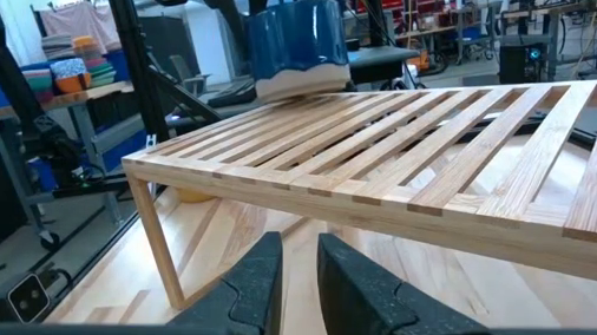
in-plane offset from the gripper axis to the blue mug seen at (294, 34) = 2 cm right / 6 cm up.
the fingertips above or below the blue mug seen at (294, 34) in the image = Below.
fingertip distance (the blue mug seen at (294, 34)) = 32 cm.
